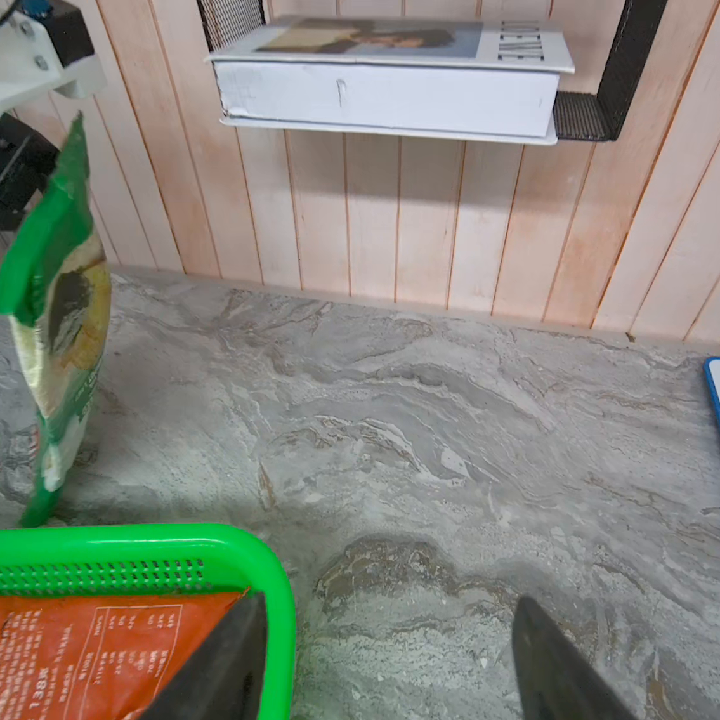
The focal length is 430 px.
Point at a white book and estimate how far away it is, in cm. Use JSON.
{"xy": [427, 77], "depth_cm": 30.8}
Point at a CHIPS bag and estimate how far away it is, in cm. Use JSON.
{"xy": [51, 283], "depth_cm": 27.9}
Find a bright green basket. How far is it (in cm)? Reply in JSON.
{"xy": [161, 559], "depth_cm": 28.0}
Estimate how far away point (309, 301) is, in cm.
61.6
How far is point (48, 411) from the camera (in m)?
0.304
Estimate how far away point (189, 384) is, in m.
0.510
